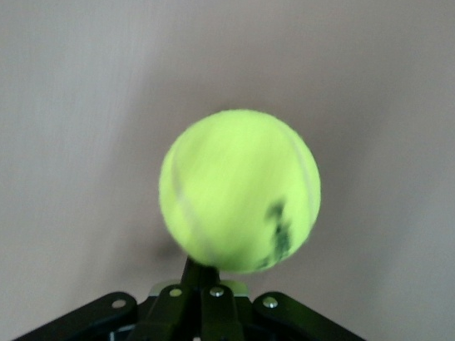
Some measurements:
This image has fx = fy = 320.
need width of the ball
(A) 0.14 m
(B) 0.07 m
B
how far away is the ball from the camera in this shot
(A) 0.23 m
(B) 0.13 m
B
